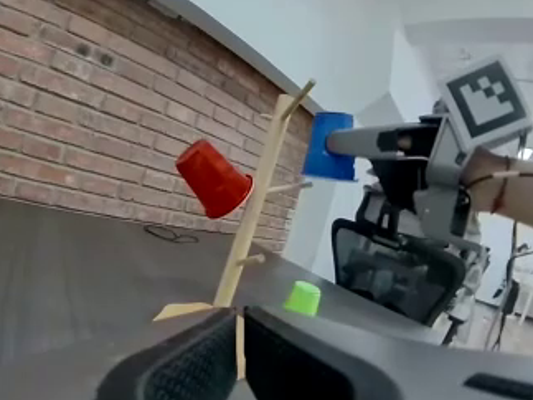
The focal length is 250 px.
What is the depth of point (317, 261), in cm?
117.1
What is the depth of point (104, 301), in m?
0.313
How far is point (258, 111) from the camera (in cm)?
103.3
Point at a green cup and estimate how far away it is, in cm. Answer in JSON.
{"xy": [304, 300], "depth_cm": 38.9}
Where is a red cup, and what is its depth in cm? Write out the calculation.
Pixel: (212, 179)
Opposite edges: (184, 152), (238, 206)
Size in the image = sqrt((238 - 184)^2 + (206 - 152)^2) = 76 px
True size ≈ 8.3 cm
Distance = focal length * true size / size in the image = 250 * 8.3 / 76 = 27.3 cm
